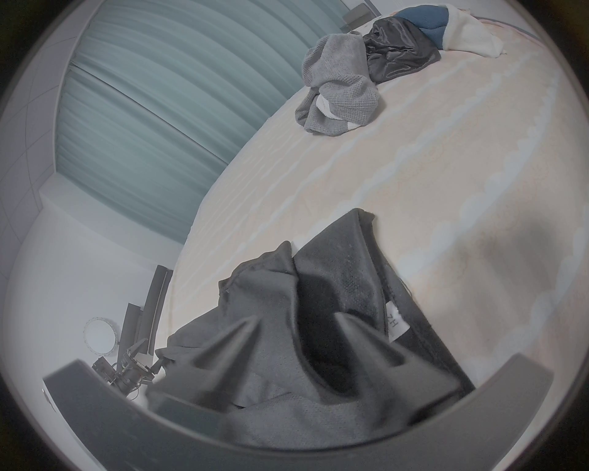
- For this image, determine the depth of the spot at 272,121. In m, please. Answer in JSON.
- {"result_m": 0.701}
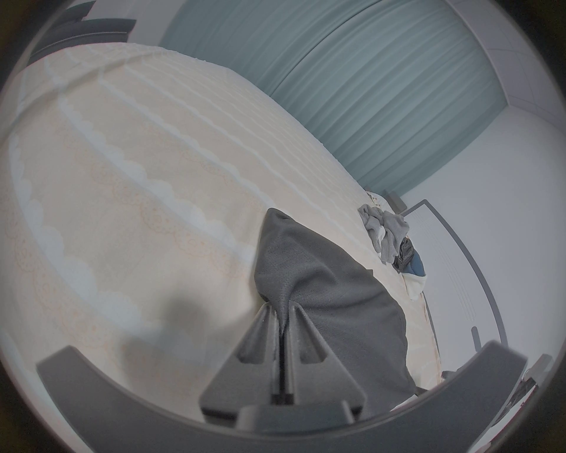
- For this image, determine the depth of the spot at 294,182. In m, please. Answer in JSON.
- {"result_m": 0.256}
